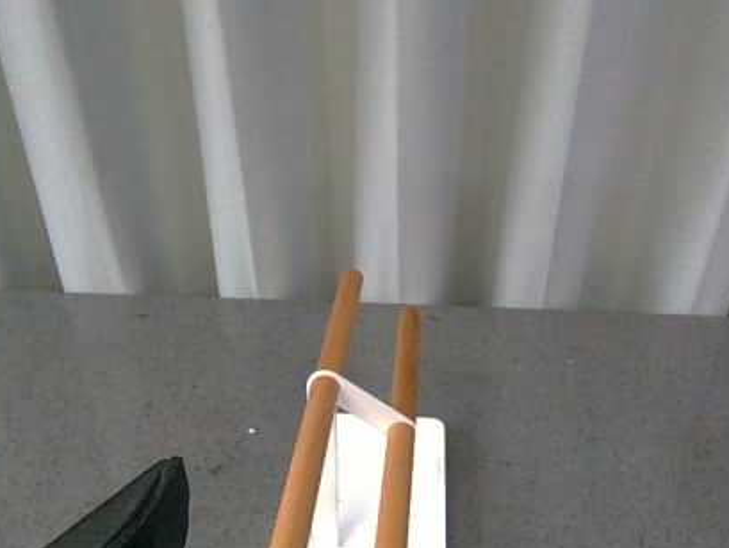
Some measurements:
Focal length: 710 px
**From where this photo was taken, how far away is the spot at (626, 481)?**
0.481 meters

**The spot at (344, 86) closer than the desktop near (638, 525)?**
no

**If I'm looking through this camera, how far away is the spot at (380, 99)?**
0.611 meters

